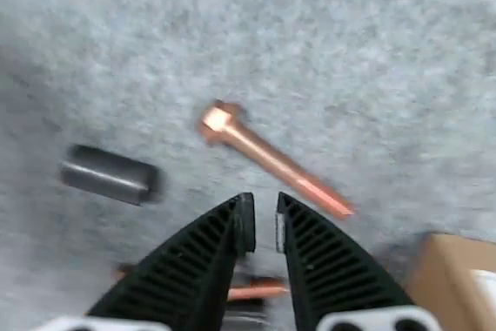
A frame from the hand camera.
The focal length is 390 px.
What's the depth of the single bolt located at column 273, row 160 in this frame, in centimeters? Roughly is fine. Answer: 15 centimeters.
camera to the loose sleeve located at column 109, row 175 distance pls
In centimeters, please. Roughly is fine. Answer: 16 centimeters.
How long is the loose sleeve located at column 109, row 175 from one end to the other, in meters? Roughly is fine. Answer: 0.04 meters.
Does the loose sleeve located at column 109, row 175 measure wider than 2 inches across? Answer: No.
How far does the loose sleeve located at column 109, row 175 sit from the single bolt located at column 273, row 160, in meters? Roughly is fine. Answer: 0.07 meters.
